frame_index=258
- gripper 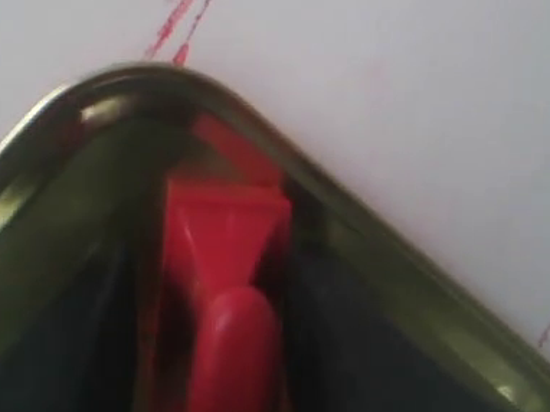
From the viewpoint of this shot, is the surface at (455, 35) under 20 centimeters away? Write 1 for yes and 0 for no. 1
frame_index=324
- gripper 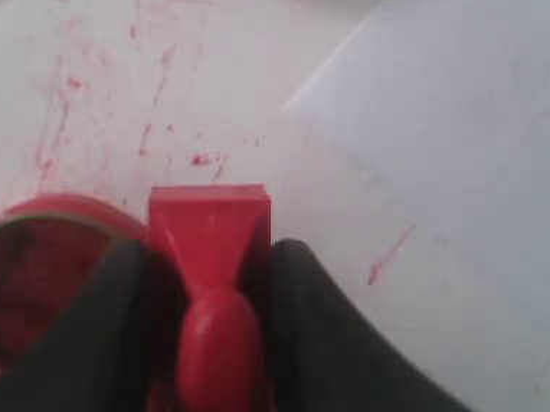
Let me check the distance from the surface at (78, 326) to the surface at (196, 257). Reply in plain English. About 2.4 centimeters, straight-line.
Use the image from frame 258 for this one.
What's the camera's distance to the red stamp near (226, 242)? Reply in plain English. About 10.9 centimeters from the camera.
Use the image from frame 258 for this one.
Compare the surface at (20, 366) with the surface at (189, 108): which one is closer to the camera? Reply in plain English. The surface at (20, 366) is nearer.
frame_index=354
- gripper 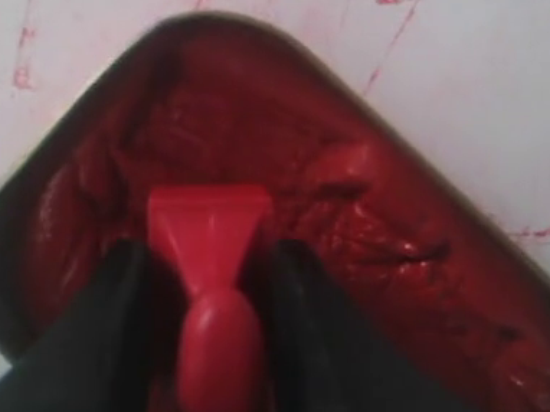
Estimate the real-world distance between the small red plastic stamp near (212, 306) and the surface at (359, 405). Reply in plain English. approx 2.8 centimeters
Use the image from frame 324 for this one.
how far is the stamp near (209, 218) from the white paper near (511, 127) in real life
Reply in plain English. Just about 10.8 centimeters.
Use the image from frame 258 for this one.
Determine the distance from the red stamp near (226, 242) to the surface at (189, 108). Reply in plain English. I get 3.0 centimeters.
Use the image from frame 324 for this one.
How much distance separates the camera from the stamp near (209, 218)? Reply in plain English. That's 11.2 centimeters.
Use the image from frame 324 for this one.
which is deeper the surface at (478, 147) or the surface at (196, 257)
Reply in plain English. The surface at (478, 147), I'd say.
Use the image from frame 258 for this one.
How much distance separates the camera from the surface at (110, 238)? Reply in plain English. It's 12.7 centimeters away.
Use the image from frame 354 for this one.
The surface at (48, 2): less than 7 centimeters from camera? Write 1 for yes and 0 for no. 0
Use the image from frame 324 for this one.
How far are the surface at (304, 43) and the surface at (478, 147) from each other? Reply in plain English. About 5.3 centimeters apart.
